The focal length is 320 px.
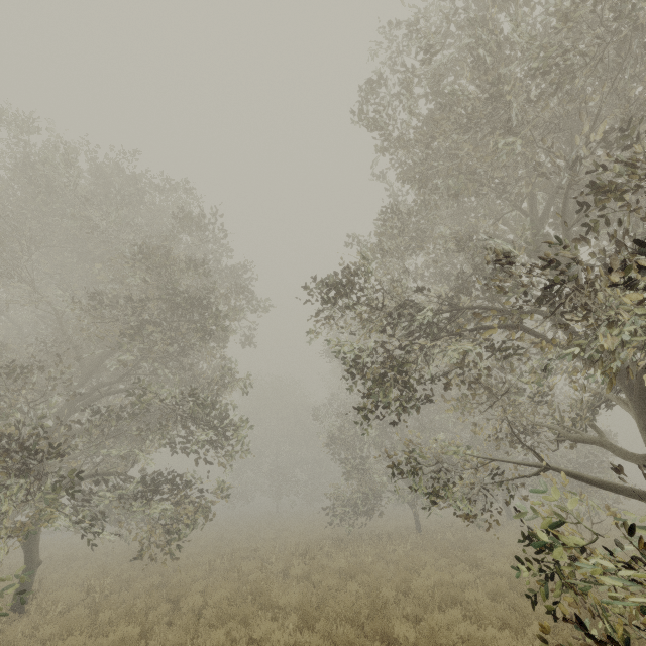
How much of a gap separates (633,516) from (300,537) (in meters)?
18.2

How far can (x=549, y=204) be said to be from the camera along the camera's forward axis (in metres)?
7.04

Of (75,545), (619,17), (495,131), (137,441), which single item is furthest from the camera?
(75,545)

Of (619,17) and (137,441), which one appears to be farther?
(137,441)

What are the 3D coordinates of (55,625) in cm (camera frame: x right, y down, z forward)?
(-607, 684, 731)

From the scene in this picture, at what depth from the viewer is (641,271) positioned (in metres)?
2.33

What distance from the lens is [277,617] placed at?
8.09 m

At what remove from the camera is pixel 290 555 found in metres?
13.3

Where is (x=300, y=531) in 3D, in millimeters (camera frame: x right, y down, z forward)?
(-1563, 14348, 22234)

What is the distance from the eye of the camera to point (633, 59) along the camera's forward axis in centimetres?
454

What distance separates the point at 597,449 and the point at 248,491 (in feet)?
110

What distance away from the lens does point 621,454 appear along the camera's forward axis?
517 centimetres

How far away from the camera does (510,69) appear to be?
18.2 feet

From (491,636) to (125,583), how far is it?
11.6 metres

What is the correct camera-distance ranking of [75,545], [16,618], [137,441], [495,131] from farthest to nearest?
1. [75,545]
2. [137,441]
3. [16,618]
4. [495,131]

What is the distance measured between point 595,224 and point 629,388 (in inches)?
128

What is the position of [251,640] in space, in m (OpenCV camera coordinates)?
(-1.51, 6.72, 6.84)

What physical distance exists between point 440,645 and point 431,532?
1215cm

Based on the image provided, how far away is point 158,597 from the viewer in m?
9.57

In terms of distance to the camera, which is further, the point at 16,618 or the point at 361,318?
the point at 16,618

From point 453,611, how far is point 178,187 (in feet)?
50.3

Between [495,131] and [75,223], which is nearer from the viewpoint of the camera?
[495,131]

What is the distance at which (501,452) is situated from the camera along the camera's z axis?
17.1 meters
